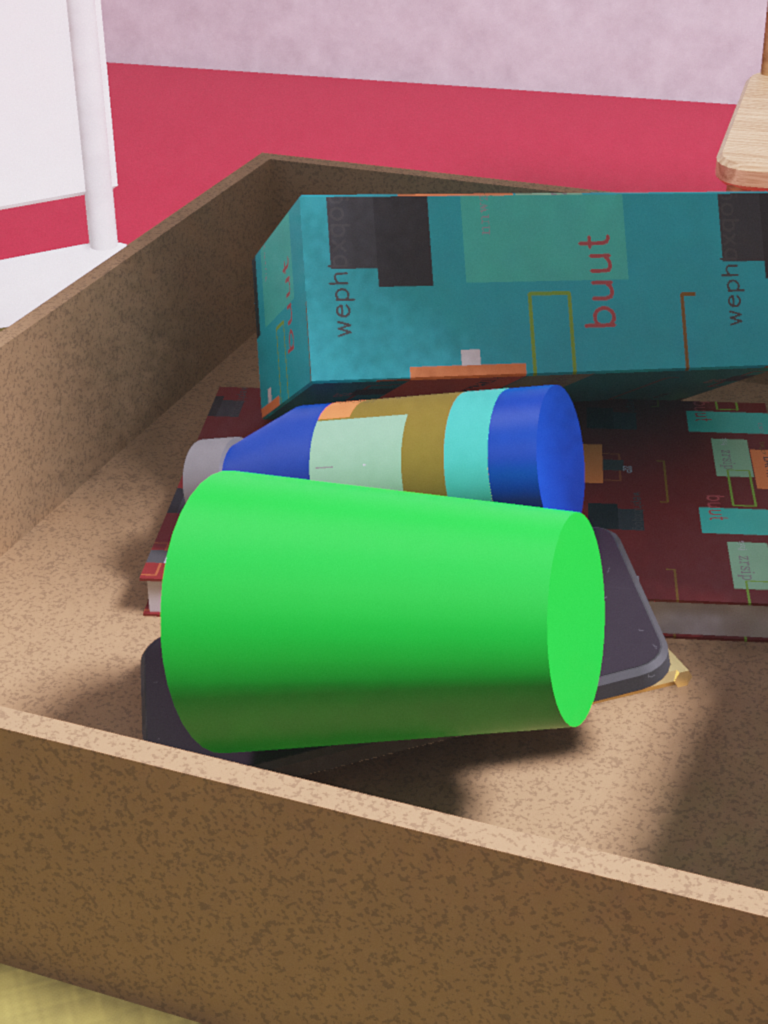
Query: How far from the box @ (511, 295) is the cup @ (374, 615)? No need to be exact.
Result: 19 cm.
Query: depth of the box @ (511, 295) relative to the cup @ (374, 615), how much more
No need to be exact.
Result: 16 cm.
Query: Estimate the true distance between the point at (623, 283) and the point at (538, 382). No need to be exact.
Result: 4 cm.
Query: How far from the point at (104, 102) is the point at (677, 958)? No need to be exact.
Result: 146 cm.
Query: Give me the depth of the point at (178, 264). No need to be exact.
Result: 68 cm.
Query: How much distance lies between the point at (178, 264) and the point at (710, 666), point to point? No need to be exact.
Result: 28 cm.
Query: Estimate the camera's range to the point at (710, 666). No need to be exact.
Result: 53 cm.
